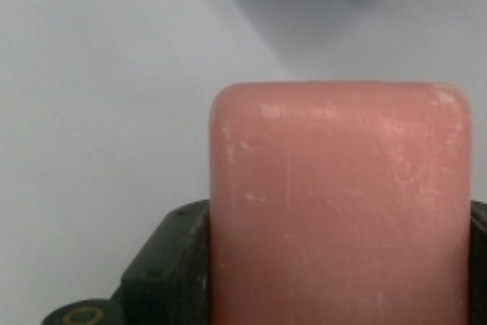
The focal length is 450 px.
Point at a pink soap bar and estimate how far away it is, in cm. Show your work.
Position in the image: (340, 155)
Edges: (212, 268), (467, 268)
Apparent size = 467 - 212 = 255 px
Actual size ≈ 4.3 cm
Distance = focal length × actual size / apparent size = 450 × 4.3 / 255 = 7.6 cm
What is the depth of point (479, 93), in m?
0.163
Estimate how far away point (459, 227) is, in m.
0.074
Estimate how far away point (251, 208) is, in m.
0.072
